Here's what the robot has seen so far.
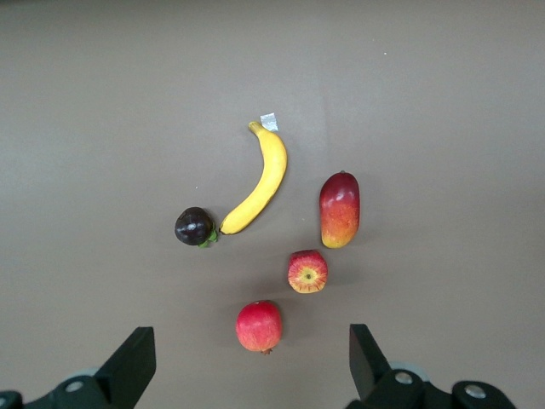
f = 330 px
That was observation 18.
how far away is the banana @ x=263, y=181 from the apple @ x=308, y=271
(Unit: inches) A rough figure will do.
6 in.
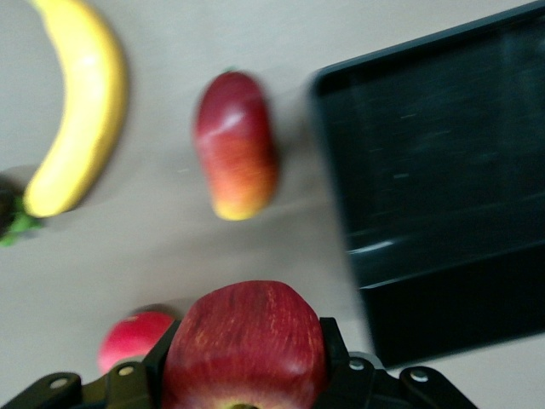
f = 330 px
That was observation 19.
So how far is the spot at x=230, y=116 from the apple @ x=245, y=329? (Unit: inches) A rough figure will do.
6 in.
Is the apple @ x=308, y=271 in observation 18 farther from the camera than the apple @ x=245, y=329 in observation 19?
Yes.
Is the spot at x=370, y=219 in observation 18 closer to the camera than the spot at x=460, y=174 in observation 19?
No.
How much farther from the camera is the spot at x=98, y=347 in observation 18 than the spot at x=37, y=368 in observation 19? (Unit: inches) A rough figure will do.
9 in.
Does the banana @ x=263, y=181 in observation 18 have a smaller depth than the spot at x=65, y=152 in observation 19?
No.
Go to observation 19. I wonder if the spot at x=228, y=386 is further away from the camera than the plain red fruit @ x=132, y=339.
No.
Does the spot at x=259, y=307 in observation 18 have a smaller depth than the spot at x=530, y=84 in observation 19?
No.
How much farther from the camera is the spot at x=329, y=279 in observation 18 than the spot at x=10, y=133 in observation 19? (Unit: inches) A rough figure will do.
11 in.
